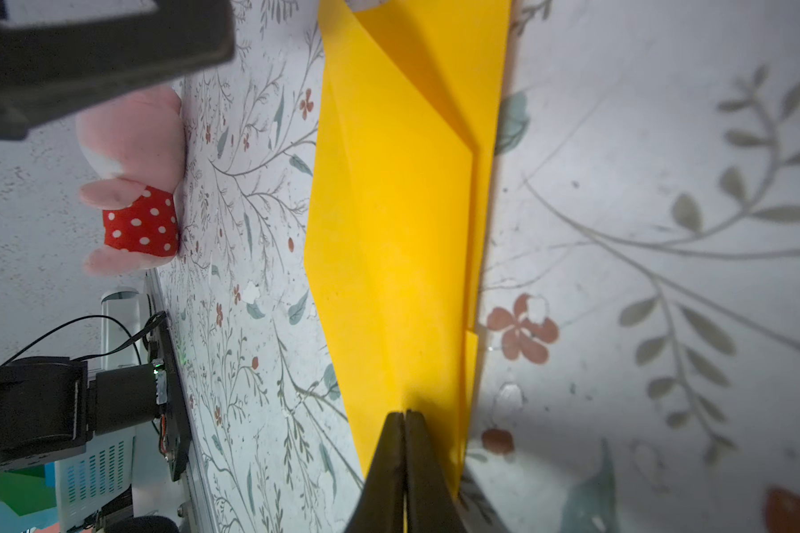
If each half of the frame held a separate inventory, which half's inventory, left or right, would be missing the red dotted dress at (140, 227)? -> Right.
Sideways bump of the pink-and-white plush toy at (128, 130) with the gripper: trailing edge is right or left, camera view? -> Right.
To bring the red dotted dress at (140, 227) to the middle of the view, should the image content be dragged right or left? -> Right.
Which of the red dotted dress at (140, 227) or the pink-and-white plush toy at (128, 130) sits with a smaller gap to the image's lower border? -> The red dotted dress.
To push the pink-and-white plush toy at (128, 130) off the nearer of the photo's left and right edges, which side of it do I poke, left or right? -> Right.
